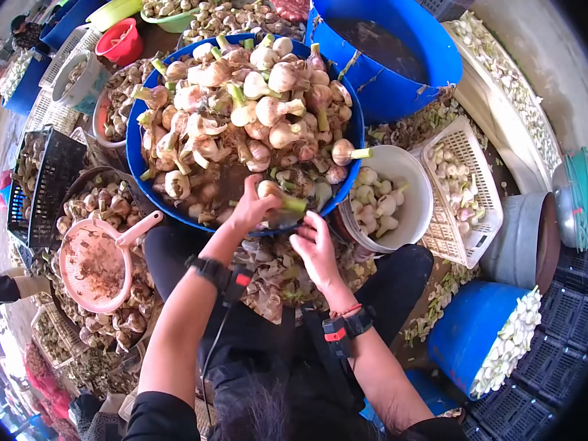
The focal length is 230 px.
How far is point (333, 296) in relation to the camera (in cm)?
35.1

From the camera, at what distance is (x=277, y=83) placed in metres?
0.361

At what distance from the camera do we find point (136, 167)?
0.450 meters

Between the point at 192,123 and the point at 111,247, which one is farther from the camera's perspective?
the point at 111,247

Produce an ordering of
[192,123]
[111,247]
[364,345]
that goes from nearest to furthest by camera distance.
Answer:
[364,345], [192,123], [111,247]

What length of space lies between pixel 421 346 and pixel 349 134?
4.024 feet

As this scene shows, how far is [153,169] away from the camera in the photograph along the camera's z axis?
468 millimetres

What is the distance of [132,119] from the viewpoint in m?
0.441

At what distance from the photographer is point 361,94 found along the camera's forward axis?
0.660m

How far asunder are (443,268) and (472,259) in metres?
0.300

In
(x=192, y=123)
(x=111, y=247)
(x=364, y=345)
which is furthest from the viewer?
(x=111, y=247)

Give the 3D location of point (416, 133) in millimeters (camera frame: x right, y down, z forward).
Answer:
(562, -383, 858)

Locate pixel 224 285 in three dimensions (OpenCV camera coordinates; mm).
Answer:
(-112, 106, 342)

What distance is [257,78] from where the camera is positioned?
1.219 ft

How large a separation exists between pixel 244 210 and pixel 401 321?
0.435m

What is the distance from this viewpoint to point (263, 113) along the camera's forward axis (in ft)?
1.259

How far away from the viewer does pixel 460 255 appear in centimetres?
71.9

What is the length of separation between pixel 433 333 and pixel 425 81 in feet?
4.222

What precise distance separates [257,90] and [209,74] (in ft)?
0.332

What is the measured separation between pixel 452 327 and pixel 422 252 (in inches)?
31.11

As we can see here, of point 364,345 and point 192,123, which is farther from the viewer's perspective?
point 192,123

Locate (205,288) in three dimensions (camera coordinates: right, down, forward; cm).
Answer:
(-12.8, 10.1, 30.2)
